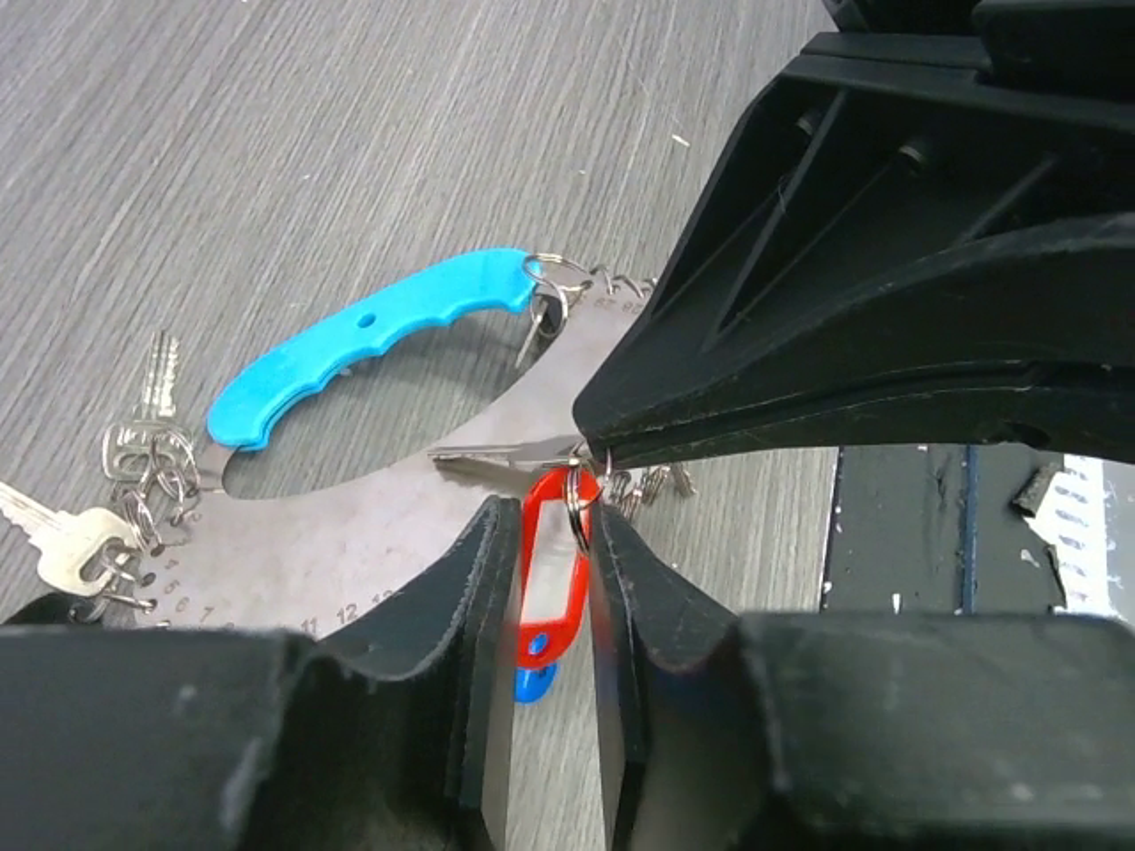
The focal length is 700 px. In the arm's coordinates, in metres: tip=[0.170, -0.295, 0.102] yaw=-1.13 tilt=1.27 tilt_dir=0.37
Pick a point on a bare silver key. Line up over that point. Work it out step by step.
Bare silver key: pixel (68, 539)
Where the gripper would land: (546, 523)
Offset right in the picture ≈ -0.128 m
Offset up in the picture ≈ 0.007 m (measured parallel to the ground, though from here the point appears below the landing spot)
Picture right, in the arm's axes = (cos(yaw), sin(yaw)) = (cos(-1.13), sin(-1.13)) = (0.427, -0.904)
Picture up, in the arm's axes = (-sin(yaw), cos(yaw)) = (0.904, 0.427)
Move = offset right × picture right + offset up × picture up = -0.128 × (0.427, -0.904) + 0.007 × (0.904, 0.427) = (-0.048, 0.119) m
Goal = tip + move = (0.170, -0.295) + (-0.048, 0.119) = (0.122, -0.176) m
Length of the move = √((-0.048)² + 0.119²) = 0.128 m
Already lined up (within 0.02 m)? 0.128 ≥ 0.02, so no
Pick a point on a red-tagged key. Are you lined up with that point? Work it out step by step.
Red-tagged key: pixel (550, 628)
Where the gripper would land: (546, 523)
Offset right in the picture ≈ 0.003 m
Offset up in the picture ≈ -0.022 m
Picture right, in the arm's axes = (cos(yaw), sin(yaw)) = (cos(-1.13), sin(-1.13)) = (0.427, -0.904)
Picture up, in the arm's axes = (-sin(yaw), cos(yaw)) = (0.904, 0.427)
Move = offset right × picture right + offset up × picture up = 0.003 × (0.427, -0.904) + (-0.022) × (0.904, 0.427) = (-0.019, -0.012) m
Goal = tip + move = (0.170, -0.295) + (-0.019, -0.012) = (0.151, -0.307) m
Length of the move = √((-0.019)² + (-0.012)²) = 0.022 m
Lined up (within 0.02 m)? 0.022 ≥ 0.02, so no
